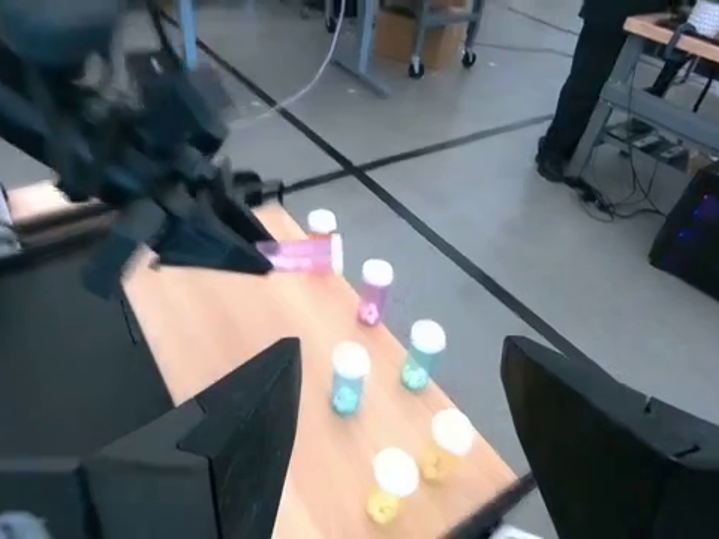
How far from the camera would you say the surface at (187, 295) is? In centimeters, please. 46.2 cm
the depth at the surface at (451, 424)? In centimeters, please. 32.7 cm
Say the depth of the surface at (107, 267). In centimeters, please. 26.0 cm
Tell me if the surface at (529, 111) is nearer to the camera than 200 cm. no
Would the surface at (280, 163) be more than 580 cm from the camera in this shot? no
